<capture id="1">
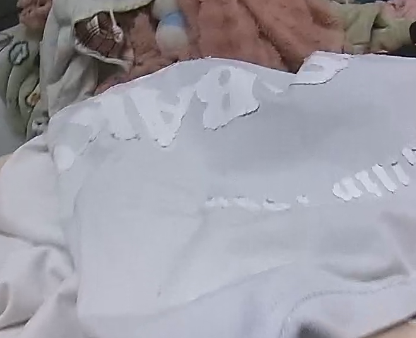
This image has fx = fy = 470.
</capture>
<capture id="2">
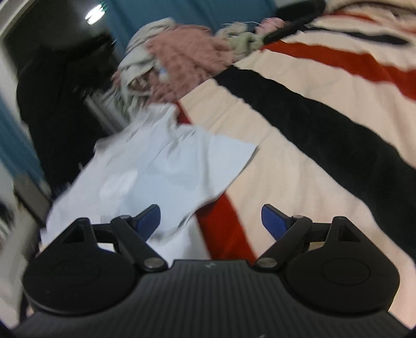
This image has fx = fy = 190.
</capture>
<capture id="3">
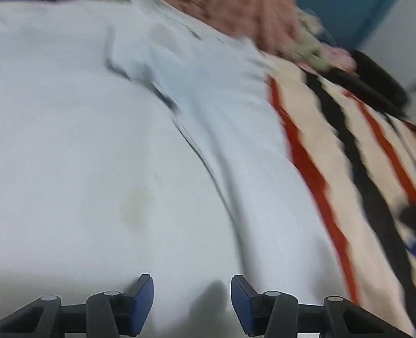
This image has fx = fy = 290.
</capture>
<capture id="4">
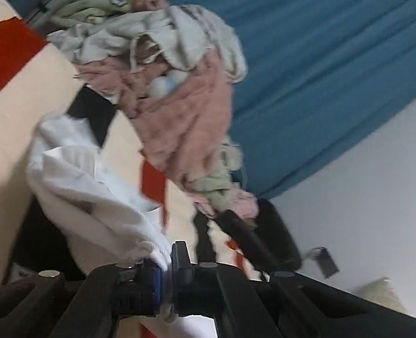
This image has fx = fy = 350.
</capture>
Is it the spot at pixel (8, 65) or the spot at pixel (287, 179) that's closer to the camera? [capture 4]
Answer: spot at pixel (8, 65)
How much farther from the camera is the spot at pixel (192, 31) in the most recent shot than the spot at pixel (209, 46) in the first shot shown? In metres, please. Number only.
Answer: 0.321
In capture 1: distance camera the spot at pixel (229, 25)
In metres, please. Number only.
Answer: 1.002
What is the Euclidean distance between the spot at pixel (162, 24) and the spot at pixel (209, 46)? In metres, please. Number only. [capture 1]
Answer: 0.140
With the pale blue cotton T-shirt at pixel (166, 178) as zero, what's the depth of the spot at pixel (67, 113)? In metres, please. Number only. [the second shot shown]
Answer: 0.728
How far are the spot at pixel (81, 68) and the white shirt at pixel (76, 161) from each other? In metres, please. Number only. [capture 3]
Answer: 0.130
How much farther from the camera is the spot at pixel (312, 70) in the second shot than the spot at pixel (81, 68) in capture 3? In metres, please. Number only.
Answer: 0.063
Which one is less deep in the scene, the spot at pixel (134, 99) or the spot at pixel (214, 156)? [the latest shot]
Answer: spot at pixel (134, 99)
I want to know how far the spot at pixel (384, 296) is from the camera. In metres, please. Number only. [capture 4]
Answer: 1.566
